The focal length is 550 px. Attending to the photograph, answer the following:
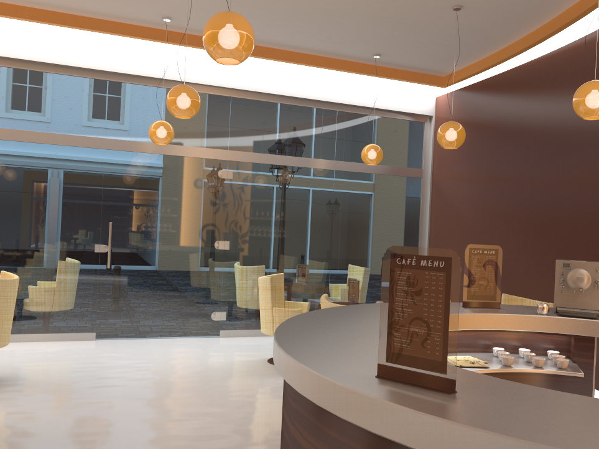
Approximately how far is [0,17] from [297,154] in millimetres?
4059

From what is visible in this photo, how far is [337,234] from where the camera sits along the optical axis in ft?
27.5

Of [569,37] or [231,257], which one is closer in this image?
[569,37]

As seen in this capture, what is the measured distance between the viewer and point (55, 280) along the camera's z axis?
277 inches

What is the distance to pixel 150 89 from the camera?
743 cm

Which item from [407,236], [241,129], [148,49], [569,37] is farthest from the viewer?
[407,236]

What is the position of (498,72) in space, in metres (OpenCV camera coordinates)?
(2.76, -2.11, 7.64)

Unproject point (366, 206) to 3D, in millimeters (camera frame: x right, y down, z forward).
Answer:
(1043, -275, 8549)

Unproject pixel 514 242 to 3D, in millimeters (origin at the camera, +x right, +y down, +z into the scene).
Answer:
(2721, 225, 6964)

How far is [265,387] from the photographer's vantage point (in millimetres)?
5391

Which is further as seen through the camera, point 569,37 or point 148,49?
point 148,49

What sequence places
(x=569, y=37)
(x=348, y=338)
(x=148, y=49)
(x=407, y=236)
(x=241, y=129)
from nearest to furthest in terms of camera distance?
1. (x=348, y=338)
2. (x=569, y=37)
3. (x=148, y=49)
4. (x=241, y=129)
5. (x=407, y=236)

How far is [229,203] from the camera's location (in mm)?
7806

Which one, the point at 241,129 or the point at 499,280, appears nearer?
the point at 499,280

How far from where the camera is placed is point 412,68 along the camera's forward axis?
8038mm

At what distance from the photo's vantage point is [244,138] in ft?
25.8

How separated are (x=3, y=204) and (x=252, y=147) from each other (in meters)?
3.29

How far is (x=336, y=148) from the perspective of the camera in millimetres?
8363

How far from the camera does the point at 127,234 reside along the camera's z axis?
7.34 meters

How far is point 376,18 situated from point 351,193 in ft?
9.40

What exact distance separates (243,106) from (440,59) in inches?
111

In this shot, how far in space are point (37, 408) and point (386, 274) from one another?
3.92 metres

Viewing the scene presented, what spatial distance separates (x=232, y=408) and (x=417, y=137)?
5665mm
